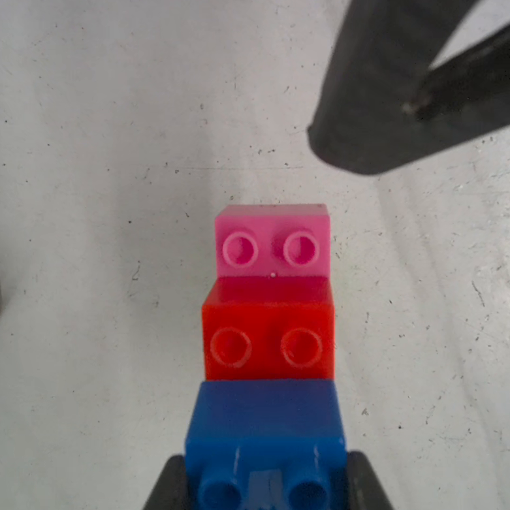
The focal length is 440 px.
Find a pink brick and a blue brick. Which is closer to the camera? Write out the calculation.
Pink brick: pixel (271, 239), depth ~ 10.9 cm
Blue brick: pixel (267, 451), depth ~ 8.1 cm
Comparison: 8.1 < 10.9
Closer: blue brick
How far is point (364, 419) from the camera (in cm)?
22.6
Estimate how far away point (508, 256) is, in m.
0.20
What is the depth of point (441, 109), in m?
0.06
